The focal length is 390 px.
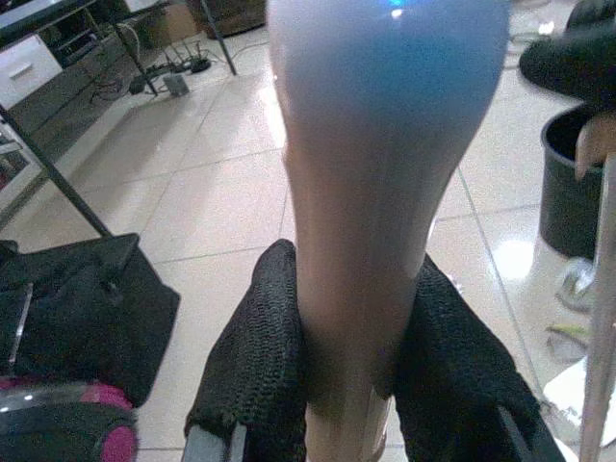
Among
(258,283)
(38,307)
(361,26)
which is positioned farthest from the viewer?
(38,307)

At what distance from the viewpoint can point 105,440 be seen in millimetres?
729

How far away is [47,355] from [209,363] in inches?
31.88

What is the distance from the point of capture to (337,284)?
2.25 inches

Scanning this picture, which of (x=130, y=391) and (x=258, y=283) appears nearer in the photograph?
(x=258, y=283)

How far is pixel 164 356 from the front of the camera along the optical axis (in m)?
0.947

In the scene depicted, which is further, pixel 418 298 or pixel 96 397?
pixel 96 397

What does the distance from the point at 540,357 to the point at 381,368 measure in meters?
0.768

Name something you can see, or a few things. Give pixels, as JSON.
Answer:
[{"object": "pale broom handle", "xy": [384, 193]}]

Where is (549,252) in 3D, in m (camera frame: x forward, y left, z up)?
(0.848, -0.512, -0.041)

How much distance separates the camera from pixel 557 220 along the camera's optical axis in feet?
2.640

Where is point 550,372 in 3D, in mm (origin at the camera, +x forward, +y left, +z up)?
(677, -410, -237)

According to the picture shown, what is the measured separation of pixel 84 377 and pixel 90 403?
61mm

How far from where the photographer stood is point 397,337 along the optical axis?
0.065 meters

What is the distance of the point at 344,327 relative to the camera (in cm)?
6.1

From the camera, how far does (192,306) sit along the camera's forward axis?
1.031 metres

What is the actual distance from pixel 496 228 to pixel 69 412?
0.947 metres

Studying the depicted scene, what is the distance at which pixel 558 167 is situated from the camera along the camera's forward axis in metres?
0.717
